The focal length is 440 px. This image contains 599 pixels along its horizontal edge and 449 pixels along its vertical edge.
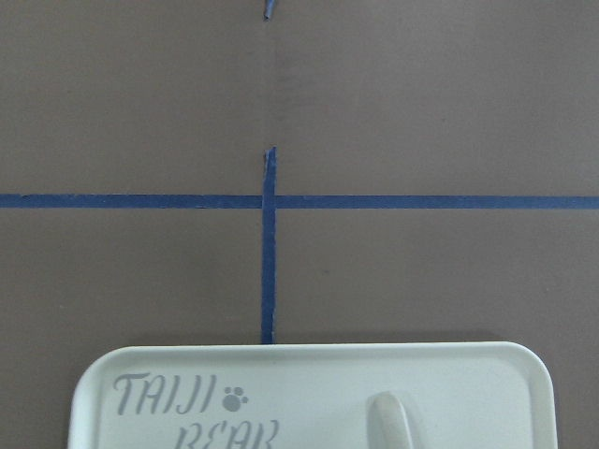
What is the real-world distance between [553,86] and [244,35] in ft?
0.820

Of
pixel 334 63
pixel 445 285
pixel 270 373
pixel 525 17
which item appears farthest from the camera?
pixel 525 17

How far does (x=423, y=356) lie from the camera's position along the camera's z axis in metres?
0.297

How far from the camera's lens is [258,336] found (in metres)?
0.292

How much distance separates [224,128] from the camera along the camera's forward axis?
0.315 meters

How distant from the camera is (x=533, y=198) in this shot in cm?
33.2

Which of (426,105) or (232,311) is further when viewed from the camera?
(426,105)

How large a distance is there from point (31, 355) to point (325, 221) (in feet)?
0.690

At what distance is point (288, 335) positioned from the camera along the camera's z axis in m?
0.294

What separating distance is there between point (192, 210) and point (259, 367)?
116 millimetres

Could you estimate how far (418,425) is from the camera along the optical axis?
0.949 feet

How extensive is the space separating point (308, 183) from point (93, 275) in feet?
0.520

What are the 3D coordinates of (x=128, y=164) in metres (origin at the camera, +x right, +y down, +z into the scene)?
(-0.119, -0.044, 0.303)

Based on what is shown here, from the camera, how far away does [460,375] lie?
29.8 cm

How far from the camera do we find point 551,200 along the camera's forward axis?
333 millimetres

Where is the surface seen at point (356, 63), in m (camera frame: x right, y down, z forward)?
(0.043, -0.126, 0.336)

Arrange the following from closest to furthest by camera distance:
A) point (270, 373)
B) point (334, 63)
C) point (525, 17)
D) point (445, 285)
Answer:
point (270, 373) → point (445, 285) → point (334, 63) → point (525, 17)

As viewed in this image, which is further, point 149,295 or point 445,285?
point 445,285

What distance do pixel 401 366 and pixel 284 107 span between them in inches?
7.96

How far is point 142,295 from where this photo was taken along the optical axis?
0.289 meters

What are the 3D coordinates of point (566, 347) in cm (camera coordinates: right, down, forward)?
(19.3, 8.7, 31.4)

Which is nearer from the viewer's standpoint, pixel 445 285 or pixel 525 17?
pixel 445 285

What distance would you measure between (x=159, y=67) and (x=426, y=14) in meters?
0.214
